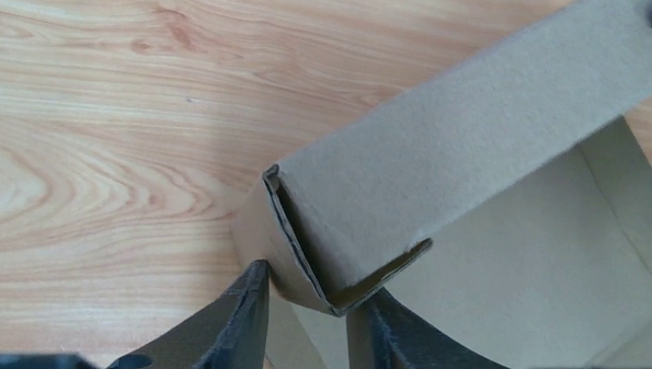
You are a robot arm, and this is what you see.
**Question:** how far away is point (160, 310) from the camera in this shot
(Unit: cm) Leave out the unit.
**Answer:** 20.6

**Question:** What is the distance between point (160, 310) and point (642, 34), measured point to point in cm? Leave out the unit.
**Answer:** 19.8

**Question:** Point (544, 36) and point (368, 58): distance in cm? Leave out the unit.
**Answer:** 14.4

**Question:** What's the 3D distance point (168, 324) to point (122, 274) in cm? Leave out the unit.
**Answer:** 3.0

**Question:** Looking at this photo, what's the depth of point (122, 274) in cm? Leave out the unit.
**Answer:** 20.5

